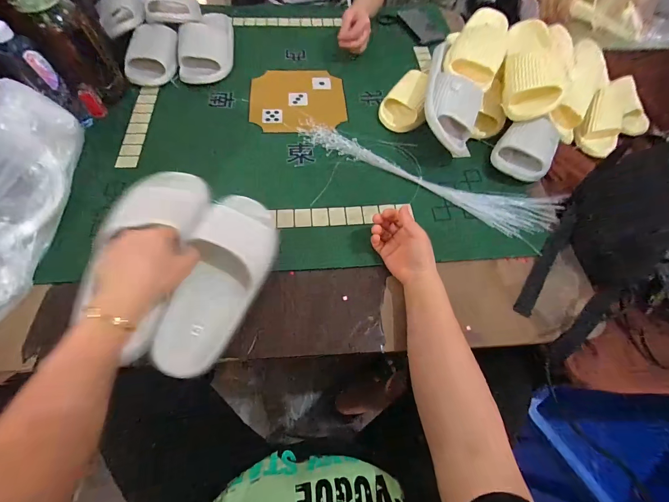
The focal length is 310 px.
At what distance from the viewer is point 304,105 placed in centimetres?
70.8

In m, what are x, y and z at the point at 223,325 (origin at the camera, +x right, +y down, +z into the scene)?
(-0.146, 0.098, 0.403)

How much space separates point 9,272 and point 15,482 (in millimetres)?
331

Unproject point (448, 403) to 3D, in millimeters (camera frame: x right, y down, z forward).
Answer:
(133, 178, 355)

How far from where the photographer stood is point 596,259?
531mm

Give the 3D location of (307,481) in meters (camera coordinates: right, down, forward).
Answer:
(-0.034, 0.289, 0.383)

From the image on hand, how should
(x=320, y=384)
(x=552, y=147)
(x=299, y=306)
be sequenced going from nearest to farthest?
(x=299, y=306)
(x=552, y=147)
(x=320, y=384)

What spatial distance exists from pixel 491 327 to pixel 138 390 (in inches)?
21.81

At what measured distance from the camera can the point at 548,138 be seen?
59.1 cm

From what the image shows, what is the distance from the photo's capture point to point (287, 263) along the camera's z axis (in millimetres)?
493

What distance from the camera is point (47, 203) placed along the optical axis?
1.664 ft

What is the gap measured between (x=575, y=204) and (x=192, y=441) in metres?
0.765

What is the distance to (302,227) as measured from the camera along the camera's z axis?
1.739 feet

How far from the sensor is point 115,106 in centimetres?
67.1

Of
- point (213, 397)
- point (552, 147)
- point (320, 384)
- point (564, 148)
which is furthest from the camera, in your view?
point (320, 384)

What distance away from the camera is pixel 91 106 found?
24.66 inches

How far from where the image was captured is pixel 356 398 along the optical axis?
32.16 inches

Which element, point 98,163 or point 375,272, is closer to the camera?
point 375,272

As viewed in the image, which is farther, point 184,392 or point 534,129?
point 534,129

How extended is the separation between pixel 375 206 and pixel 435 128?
18.2cm

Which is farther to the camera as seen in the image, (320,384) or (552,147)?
(320,384)

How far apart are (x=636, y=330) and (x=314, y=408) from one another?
715 mm

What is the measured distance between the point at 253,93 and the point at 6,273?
0.559 meters
